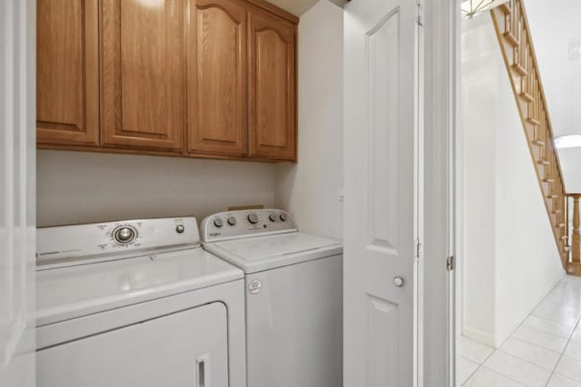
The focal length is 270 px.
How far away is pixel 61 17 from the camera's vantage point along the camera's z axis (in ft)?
3.70

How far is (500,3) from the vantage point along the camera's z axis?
4.68ft

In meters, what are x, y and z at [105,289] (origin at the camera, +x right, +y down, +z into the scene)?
(-0.63, 0.33, 0.91)

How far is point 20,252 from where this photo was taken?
529 mm

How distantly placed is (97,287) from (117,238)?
0.43 m

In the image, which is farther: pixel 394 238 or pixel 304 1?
pixel 304 1

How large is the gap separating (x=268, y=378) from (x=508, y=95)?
2.66 meters

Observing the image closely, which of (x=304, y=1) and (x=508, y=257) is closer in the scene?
(x=304, y=1)

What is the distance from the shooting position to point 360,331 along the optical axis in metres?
1.16

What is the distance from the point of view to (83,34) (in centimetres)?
117

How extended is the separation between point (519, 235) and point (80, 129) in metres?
3.24

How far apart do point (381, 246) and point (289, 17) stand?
1674 millimetres

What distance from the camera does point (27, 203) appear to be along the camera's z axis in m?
0.59

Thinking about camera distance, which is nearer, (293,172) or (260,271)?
(260,271)

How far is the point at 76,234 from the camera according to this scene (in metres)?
1.23

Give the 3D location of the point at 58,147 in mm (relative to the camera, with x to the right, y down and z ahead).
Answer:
(-1022, -205, 1166)

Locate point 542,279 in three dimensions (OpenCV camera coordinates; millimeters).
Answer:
(2623, 896, 2879)

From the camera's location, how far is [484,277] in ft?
6.85

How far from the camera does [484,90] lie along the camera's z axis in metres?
2.06

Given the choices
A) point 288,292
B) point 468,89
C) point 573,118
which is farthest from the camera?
point 573,118

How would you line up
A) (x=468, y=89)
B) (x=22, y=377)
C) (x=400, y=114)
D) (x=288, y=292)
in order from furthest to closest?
1. (x=468, y=89)
2. (x=288, y=292)
3. (x=400, y=114)
4. (x=22, y=377)

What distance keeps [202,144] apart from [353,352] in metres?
1.29

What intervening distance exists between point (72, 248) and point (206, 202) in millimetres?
804
